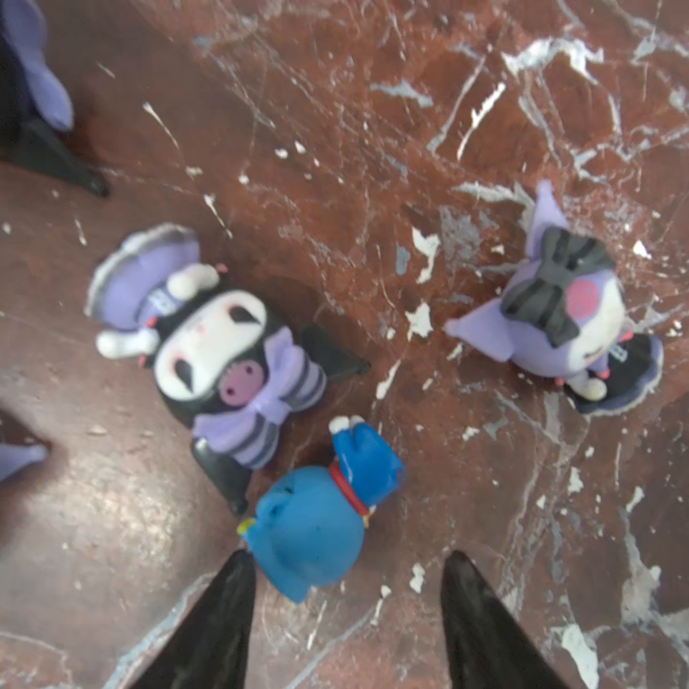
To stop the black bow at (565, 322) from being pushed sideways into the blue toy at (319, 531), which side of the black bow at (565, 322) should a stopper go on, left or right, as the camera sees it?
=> Left.
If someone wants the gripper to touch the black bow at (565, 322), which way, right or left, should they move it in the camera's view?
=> Right.
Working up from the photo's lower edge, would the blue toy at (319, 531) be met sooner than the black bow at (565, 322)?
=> Yes.
